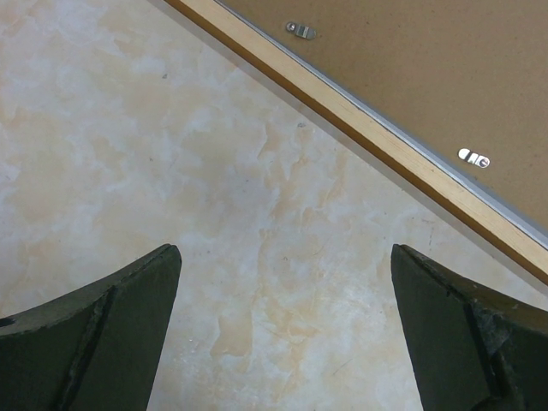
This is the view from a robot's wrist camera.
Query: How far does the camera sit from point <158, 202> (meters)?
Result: 0.274 meters
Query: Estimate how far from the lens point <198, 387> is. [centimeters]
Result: 26.9 centimeters
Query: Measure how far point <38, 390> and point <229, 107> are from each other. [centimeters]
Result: 23.9 centimeters
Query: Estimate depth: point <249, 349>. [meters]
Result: 0.272 meters
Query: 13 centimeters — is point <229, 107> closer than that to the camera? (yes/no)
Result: No
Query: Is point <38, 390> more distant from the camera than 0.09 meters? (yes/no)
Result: No
